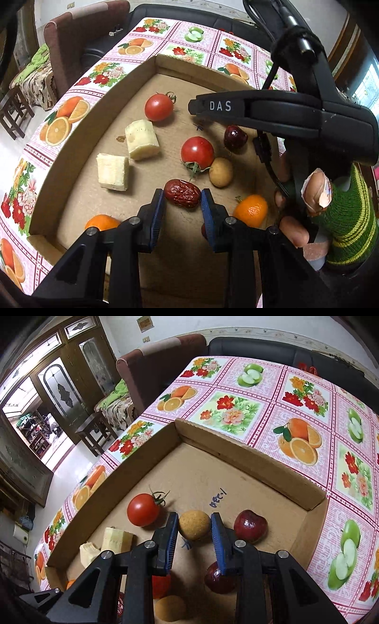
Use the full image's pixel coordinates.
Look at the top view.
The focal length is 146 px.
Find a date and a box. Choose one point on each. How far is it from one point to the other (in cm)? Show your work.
Date: at (182, 194), depth ≈ 11.5 cm
Box: at (78, 146), depth ≈ 11.9 cm
Gap in the image plane ≈ 11.1 cm
Depth gap = 11.9 - 11.5 = 0.4 cm
Total distance = √(gap in the image plane² + depth gap²) = √(11.1² + 0.4²) = 11.1 cm
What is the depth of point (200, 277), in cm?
9.9
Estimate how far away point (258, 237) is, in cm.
6.5
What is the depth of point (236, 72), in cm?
28.7
